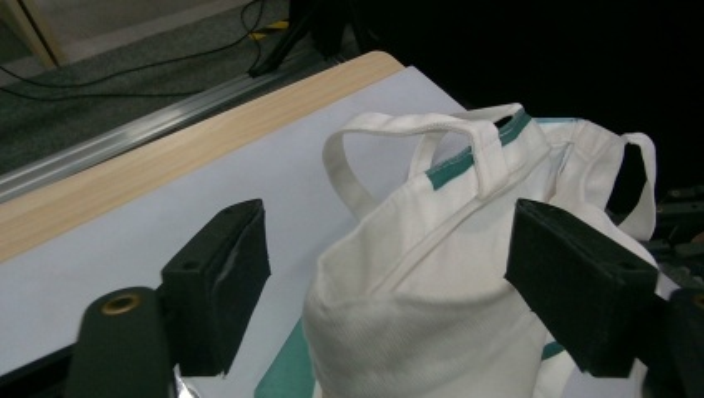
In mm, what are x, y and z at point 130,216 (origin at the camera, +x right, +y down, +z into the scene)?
(-210, 16, 338)

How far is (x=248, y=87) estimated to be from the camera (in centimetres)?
126.4

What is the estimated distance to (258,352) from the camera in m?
0.299

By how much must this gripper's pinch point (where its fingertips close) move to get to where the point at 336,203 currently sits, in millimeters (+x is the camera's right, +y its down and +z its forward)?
(-27, -3, 276)

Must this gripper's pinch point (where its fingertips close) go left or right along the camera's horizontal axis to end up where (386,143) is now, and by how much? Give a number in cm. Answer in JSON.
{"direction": "right", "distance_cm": 3.2}

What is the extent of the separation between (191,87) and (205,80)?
0.054m

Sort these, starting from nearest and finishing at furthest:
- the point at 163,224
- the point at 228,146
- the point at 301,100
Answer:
1. the point at 163,224
2. the point at 228,146
3. the point at 301,100

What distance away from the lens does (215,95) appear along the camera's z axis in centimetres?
120.9

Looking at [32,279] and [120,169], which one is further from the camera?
[120,169]

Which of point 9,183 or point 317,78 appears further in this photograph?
point 9,183

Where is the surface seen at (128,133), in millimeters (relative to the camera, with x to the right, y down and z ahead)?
(-665, -196, 1065)

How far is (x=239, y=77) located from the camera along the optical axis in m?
1.294

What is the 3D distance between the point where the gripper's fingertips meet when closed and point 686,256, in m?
0.295

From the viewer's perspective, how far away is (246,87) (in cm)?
126.2

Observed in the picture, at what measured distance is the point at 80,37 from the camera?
125.6 cm

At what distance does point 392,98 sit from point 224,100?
2.909 ft

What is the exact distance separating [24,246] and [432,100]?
0.487m

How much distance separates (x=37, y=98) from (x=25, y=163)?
0.242 meters

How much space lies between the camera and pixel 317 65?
139.9 centimetres

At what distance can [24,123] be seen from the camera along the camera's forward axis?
3.453 feet

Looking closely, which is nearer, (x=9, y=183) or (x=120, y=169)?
(x=120, y=169)

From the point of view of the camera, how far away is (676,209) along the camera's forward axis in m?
0.294

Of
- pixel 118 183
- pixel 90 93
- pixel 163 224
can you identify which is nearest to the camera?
pixel 163 224

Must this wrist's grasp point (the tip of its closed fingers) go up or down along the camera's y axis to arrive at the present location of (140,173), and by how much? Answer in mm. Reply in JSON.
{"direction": "up", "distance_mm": 35}

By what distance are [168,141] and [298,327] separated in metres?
0.263

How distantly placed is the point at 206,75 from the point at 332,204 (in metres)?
1.130

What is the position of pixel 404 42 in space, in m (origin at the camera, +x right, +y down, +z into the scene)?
(0.143, -0.433, 0.988)
